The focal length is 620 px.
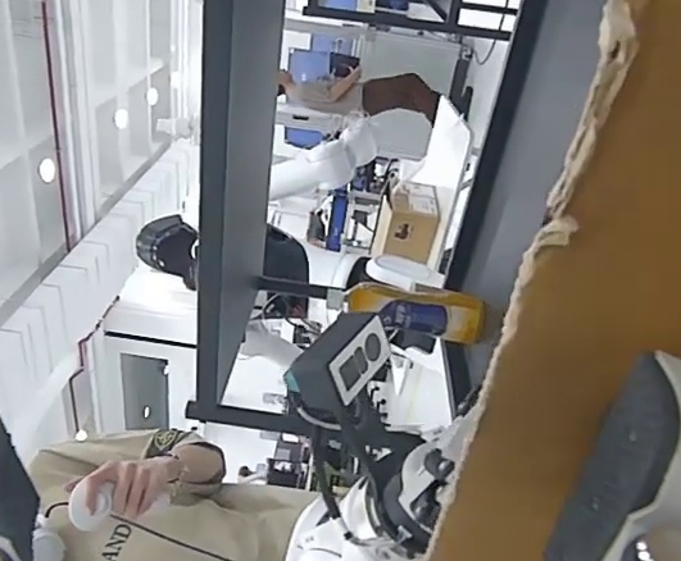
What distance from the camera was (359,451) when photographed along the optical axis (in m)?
0.378

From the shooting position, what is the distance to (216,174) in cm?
60.2

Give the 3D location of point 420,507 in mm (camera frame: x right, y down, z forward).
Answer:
(43, 131, 342)

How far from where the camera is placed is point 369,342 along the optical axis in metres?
0.372

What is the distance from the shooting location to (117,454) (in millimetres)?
960

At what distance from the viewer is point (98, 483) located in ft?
2.818

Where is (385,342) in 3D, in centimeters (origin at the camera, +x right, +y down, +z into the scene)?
(2.5, 4.2, 38.2)

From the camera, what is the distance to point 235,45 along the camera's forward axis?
572 millimetres

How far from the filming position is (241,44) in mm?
590

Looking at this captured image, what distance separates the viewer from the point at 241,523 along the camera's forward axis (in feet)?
2.844

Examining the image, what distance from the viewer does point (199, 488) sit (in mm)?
906
